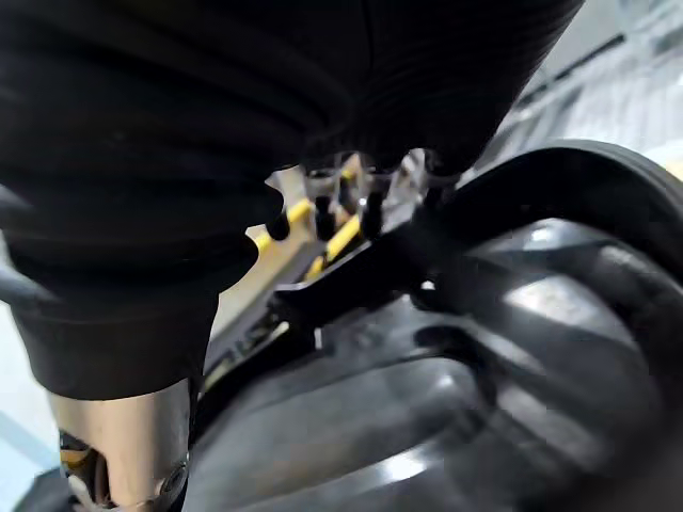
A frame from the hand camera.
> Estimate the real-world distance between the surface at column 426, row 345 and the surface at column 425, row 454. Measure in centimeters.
roughly 4.3 cm
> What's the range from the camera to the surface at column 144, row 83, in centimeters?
roughly 4.2 cm
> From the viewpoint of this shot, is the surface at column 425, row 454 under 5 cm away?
no
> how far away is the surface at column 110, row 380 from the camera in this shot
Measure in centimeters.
roughly 6.7 cm
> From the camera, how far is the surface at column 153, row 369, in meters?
roughly 0.070 m
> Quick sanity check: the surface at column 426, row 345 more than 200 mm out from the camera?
no
